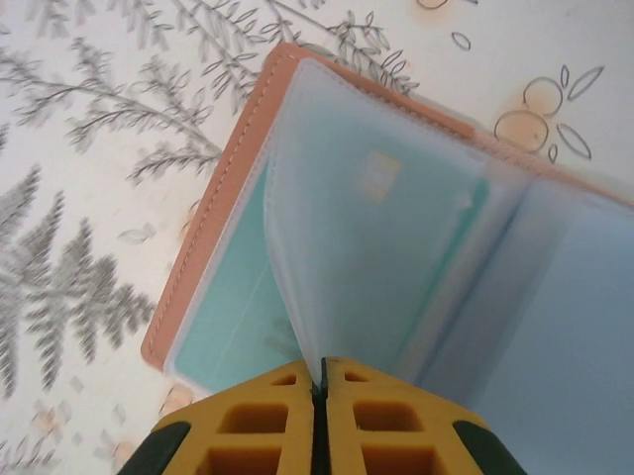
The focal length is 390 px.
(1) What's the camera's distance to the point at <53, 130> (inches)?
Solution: About 5.0 in
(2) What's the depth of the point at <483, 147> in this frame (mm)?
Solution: About 102 mm
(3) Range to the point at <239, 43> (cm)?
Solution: About 11.3 cm
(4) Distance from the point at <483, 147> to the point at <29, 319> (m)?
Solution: About 0.157 m
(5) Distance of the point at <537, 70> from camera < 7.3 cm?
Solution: No
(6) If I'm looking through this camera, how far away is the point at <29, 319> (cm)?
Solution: About 13.5 cm
